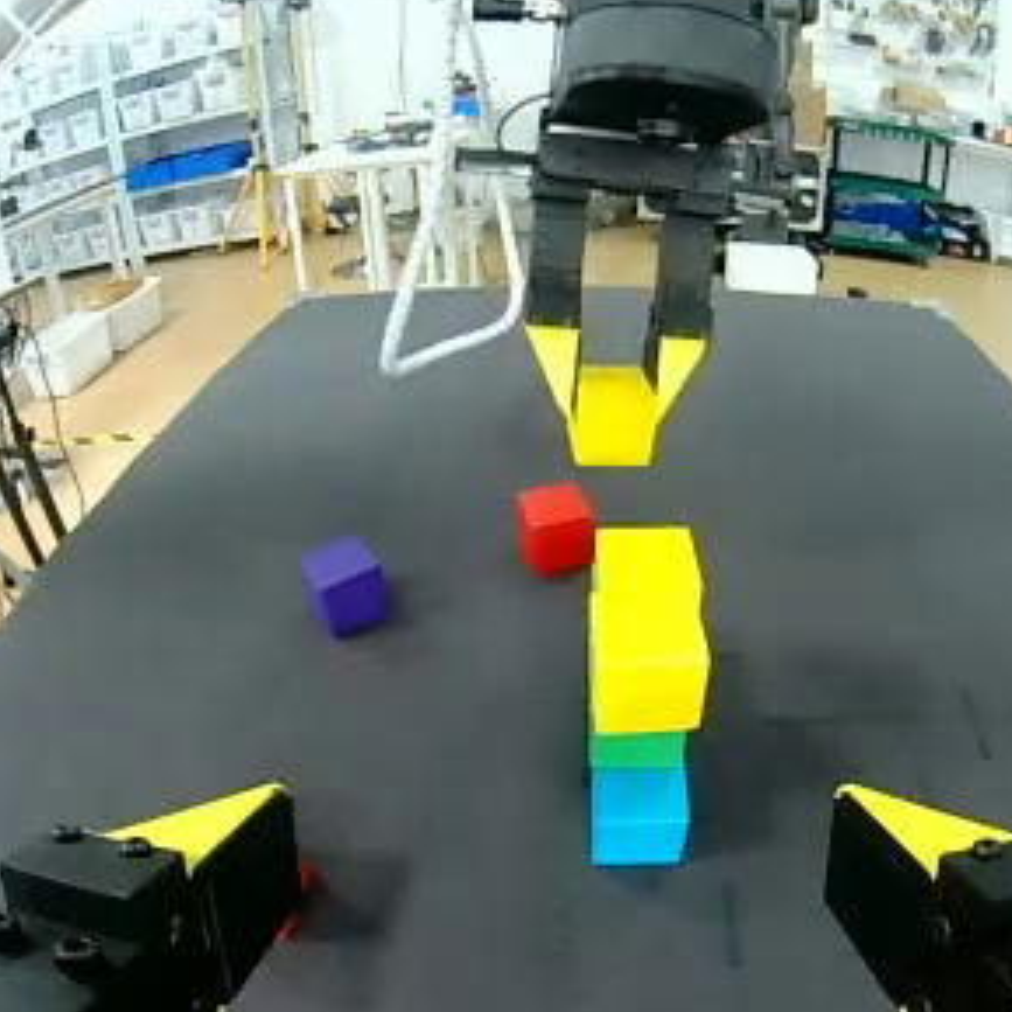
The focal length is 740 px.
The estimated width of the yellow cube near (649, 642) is 3 cm.
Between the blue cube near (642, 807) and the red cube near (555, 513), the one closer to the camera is the blue cube.
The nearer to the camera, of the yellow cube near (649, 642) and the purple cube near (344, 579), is the yellow cube.
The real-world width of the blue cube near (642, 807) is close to 3 cm.
